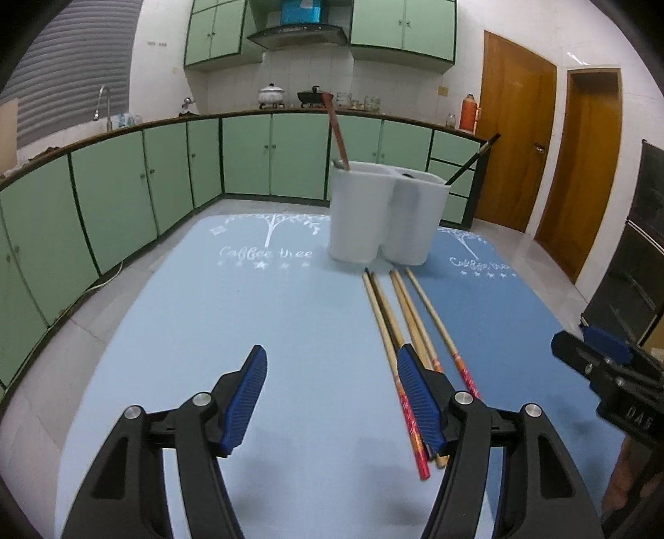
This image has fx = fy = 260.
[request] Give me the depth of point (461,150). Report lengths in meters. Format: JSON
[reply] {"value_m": 1.493}
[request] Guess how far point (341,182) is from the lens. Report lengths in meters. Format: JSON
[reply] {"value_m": 0.274}
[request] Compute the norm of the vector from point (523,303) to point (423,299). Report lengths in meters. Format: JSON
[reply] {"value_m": 0.176}
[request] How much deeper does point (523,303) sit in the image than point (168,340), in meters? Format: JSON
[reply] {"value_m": 0.093}
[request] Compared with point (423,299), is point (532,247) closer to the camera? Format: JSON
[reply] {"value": false}
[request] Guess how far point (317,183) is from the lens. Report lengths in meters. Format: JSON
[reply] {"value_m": 1.885}
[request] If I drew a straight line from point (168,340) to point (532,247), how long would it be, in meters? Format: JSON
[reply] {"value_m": 2.713}
